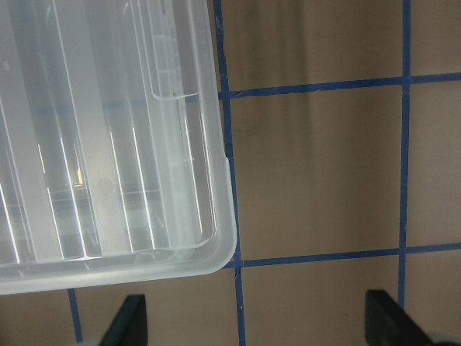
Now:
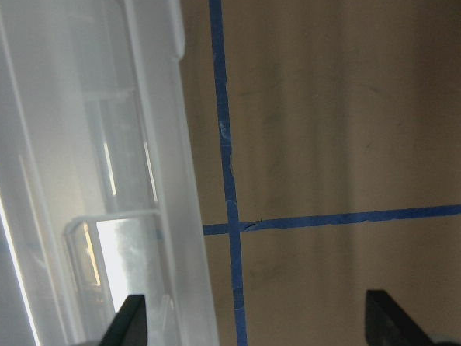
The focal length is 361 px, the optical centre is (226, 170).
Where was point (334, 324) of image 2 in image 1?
[298, 171]
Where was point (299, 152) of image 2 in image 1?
[270, 39]
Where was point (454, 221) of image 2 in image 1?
[380, 90]
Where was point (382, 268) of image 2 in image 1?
[330, 127]
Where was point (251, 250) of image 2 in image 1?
[237, 112]
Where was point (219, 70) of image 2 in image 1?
out of view
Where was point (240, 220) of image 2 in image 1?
[229, 89]
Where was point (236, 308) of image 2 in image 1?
[227, 158]
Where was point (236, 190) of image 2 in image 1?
[227, 67]
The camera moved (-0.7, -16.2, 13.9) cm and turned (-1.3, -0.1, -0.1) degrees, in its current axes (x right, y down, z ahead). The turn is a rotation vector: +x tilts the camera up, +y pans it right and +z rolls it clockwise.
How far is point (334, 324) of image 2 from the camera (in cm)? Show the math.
Same point in image 1: (298, 171)
Lens distortion: small
Corrected for the turn = (298, 171) rotated by (1.3, 0.1, 0.1) degrees = (299, 163)
Disparity in y = 163 - 324 = -161 px
Pixels from centre = 163 - 170 = -7 px
Depth = (focal length · move down - pixels from centre · move ahead) / disparity = (361 · (-16.2) - (-7) · 13.9) / (-161) = (-5848.2 - (-97.3)) / (-161) = -5750.9 / (-161) = 35.7 cm
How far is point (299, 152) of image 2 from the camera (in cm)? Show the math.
Same point in image 1: (270, 39)
Lens distortion: small
Corrected for the turn = (270, 39) rotated by (1.3, 0.1, 0.1) degrees = (271, 30)
Disparity in y = 30 - 152 = -122 px
Pixels from centre = 30 - 170 = -140 px
Depth = (focal length · move down - pixels from centre · move ahead) / disparity = (361 · (-16.2) - (-140) · 13.9) / (-122) = (-5848.2 - (-1946)) / (-122) = -3902.2 / (-122) = 32.0 cm
